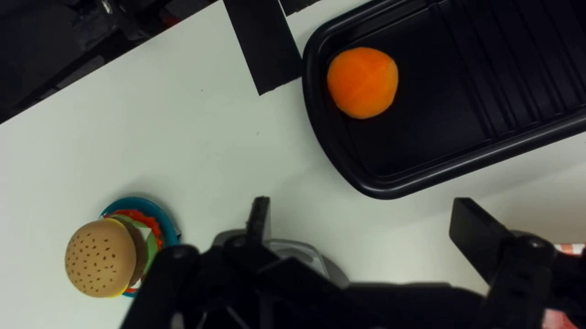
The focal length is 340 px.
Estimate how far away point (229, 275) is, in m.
0.112
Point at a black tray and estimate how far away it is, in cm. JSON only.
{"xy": [439, 91], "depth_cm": 28.1}
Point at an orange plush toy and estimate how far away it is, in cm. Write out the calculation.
Pixel: (362, 82)
Edges: (362, 47), (362, 119)
Span in the image = 119 - 47 = 72 px
Physical span: about 5.5 cm
Distance from the camera = focal length * physical span / span in the image = 340 * 5.5 / 72 = 26.0 cm
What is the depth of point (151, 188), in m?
0.343
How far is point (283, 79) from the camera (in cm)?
31.3
